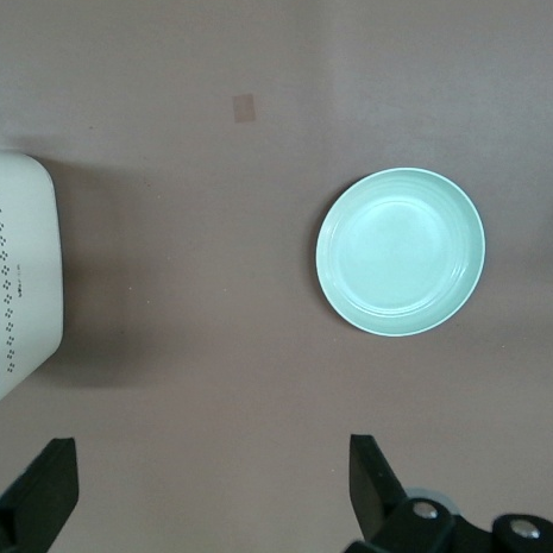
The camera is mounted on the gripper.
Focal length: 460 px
Q: Based on the hand-eye camera, up or down to aim at the toaster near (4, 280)?
A: Up.
Q: What's the lateral misalignment of the toaster relative to the jaws (cm)?
A: Left by 20 centimetres.
Q: What's the approach-axis offset to the toaster from the fingertips (cm)?
A: About 24 centimetres.
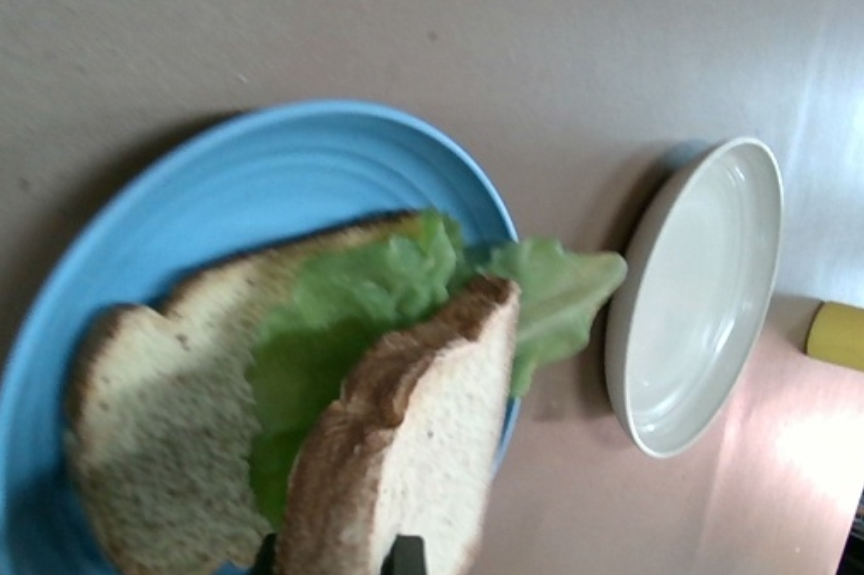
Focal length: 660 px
Q: Based on the hand-eye camera, up or down to aim at the top bread slice near (408, 470)?
A: Up.
Q: What's the lateral misalignment of the bottom bread slice near (168, 437) relative to the jaws (cm)?
A: Left by 5 centimetres.
Q: What's the approach-axis offset to the bottom bread slice near (168, 437) from the fingertips (cm)?
A: About 2 centimetres.
